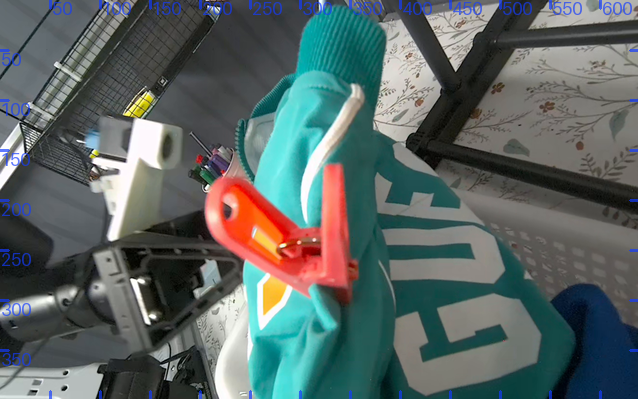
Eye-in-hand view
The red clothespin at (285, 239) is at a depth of seventy-eight millimetres.
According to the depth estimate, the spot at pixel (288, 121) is one hundred eleven millimetres from the camera.
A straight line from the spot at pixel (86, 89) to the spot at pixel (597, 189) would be seven hundred four millimetres long.
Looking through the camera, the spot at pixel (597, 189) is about two hundred fifty millimetres away.
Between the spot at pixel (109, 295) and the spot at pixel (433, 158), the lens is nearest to the spot at pixel (109, 295).
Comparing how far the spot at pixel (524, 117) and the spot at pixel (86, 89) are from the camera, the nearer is the spot at pixel (524, 117).
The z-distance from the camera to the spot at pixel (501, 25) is four hundred eleven millimetres.
